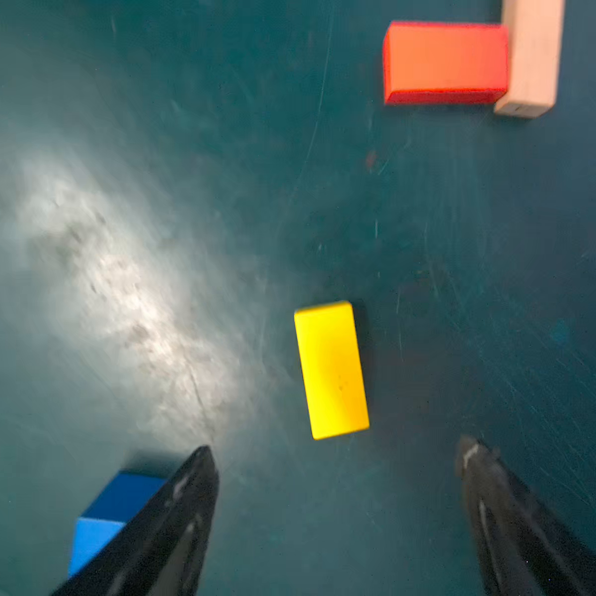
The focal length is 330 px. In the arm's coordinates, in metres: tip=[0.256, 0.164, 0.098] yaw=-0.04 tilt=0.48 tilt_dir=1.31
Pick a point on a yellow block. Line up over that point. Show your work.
Yellow block: at (332, 370)
Spot straight below the gripper: (324, 400)
Error right in the image ≈ 0.003 m
Error up in the image ≈ 0.014 m
Image right, in the arm's axes = (cos(yaw), sin(yaw)) = (cos(-0.04), sin(-0.04)) = (0.999, -0.040)
Image up, in the arm's axes = (-sin(yaw), cos(yaw)) = (0.040, 0.999)
Move = error right * image right + error up * image up = 0.003 * (0.999, -0.040) + 0.014 * (0.040, 0.999) = (0.004, 0.014) m
Target = tip + move = (0.256, 0.164) + (0.004, 0.014) = (0.260, 0.178) m
Distance to move = sqrt(0.004^2 + 0.014^2) = 0.015 m
Lined up before moving (within 0.02 m)? 0.015 < 0.02, so yes
